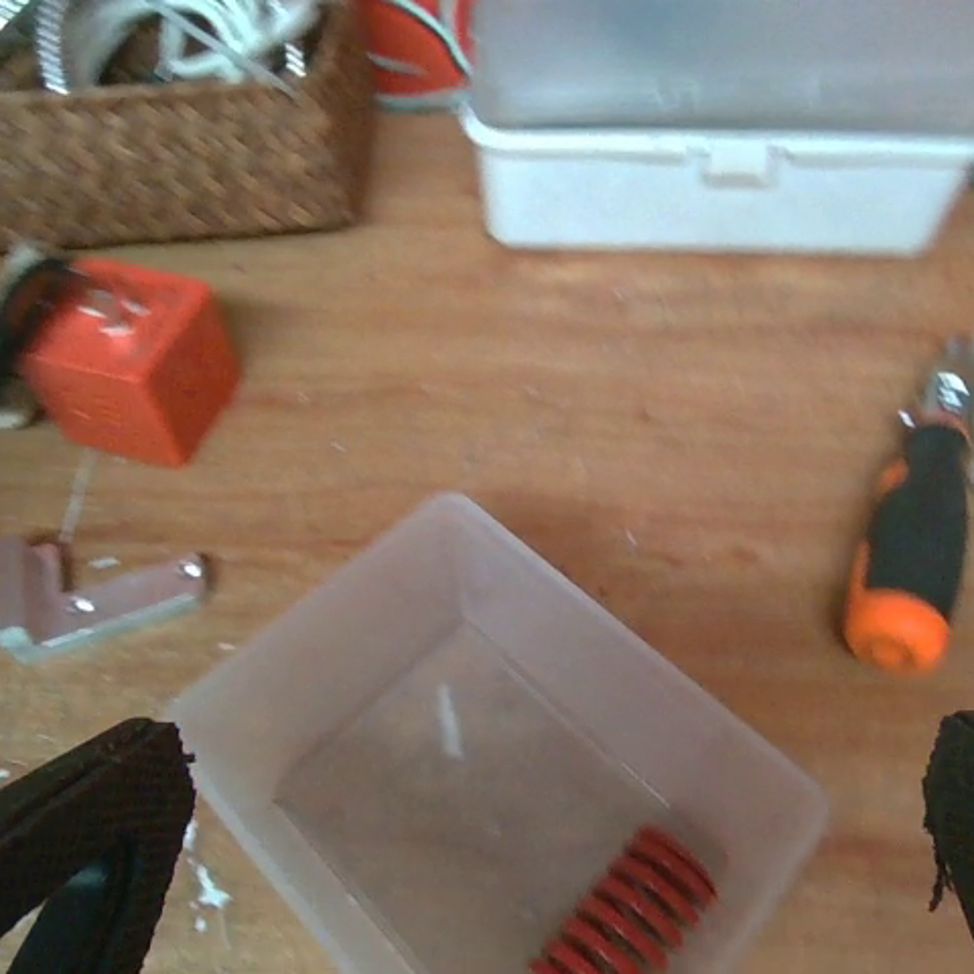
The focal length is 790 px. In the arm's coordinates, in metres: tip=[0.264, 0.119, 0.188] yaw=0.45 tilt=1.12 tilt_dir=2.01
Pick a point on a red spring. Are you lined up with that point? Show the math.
Red spring: at (621, 901)
Spot straight below the gripper: (552, 938)
Offset right in the picture ≈ 0.019 m
Offset up in the picture ≈ 0.010 m
Picture right, in the arm's axes = (cos(yaw), sin(yaw)) = (cos(0.45), sin(0.45)) = (0.900, 0.435)
Picture up, in the arm's axes = (-sin(yaw), cos(yaw)) = (-0.435, 0.900)
Move = offset right × picture right + offset up × picture up = 0.019 × (0.900, 0.435) + 0.010 × (-0.435, 0.900) = (0.013, 0.017) m
Target = tip + move = (0.264, 0.119) + (0.013, 0.017) = (0.277, 0.136) m
Distance to move = √(0.013² + 0.017²) = 0.021 m
Lined up (within 0.02 m)? 0.021 ≥ 0.02, so no
